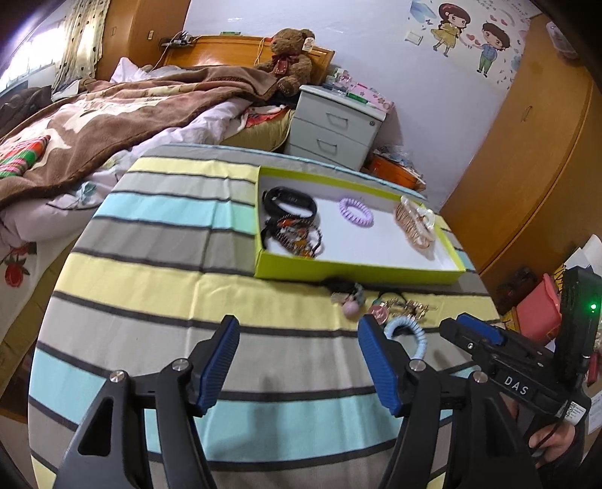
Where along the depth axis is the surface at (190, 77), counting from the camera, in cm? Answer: The camera is 84.6 centimeters from the surface at (190, 77).
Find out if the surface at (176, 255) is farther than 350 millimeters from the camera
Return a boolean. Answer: false
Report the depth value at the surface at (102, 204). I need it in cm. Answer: Roughly 20.1 centimeters.
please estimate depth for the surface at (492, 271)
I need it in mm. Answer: I'd say 651 millimeters.
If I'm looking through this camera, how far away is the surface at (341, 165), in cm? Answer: It's roughly 102.5 centimeters from the lens.
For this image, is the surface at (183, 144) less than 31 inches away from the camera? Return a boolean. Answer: true
